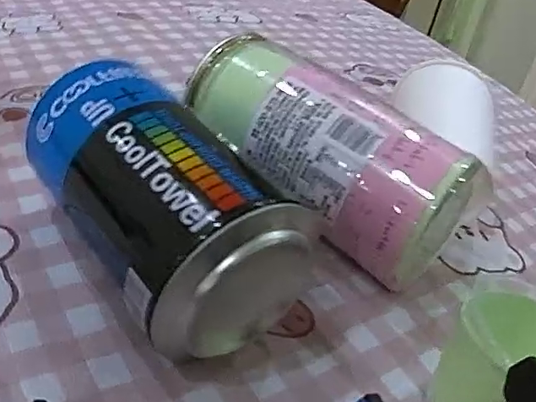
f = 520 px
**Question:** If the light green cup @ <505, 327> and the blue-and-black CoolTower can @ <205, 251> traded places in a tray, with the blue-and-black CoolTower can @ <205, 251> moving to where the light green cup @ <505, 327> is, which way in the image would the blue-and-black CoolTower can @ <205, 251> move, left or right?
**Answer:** right

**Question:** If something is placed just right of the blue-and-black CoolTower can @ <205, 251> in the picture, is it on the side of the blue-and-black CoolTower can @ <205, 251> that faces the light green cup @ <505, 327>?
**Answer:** yes

